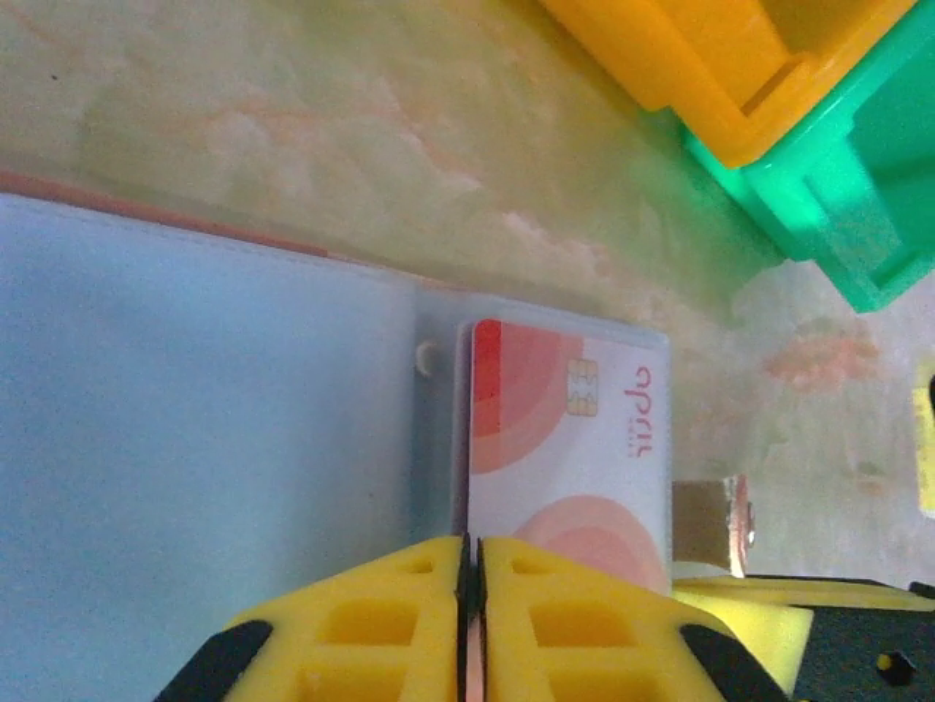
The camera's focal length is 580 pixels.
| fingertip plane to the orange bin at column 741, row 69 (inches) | 3.4 |
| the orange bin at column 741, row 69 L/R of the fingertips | right |
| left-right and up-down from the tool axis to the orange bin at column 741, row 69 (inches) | 2.5 right; 2.5 up |
